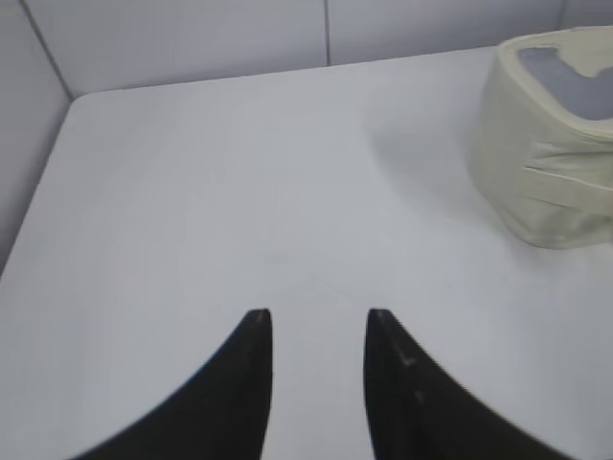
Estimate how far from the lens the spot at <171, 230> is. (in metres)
Its depth is about 0.496 m.
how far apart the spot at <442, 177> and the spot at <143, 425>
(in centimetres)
Roughly 49.2 cm in a straight line.
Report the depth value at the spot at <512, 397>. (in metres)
The camera is 0.355 m from the spot at <512, 397>.
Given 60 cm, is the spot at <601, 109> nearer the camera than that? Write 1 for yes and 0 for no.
1
